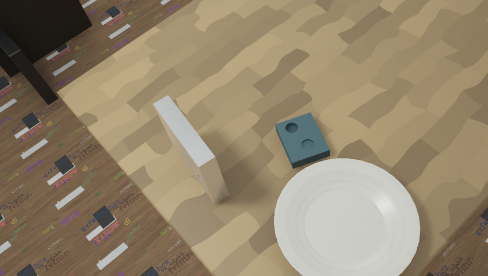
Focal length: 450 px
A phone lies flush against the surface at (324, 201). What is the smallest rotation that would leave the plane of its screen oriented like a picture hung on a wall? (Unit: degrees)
90
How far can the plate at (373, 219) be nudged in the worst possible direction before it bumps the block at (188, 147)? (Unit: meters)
0.072
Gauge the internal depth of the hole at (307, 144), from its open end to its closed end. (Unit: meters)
0.003
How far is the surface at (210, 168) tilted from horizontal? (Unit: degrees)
90
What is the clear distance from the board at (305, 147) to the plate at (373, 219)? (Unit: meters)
0.015
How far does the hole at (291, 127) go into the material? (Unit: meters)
0.008
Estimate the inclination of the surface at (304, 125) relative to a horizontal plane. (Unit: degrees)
0
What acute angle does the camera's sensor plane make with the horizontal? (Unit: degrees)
34
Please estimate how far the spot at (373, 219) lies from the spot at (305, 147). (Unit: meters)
0.134
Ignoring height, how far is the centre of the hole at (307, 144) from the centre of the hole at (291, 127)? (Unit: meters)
0.037
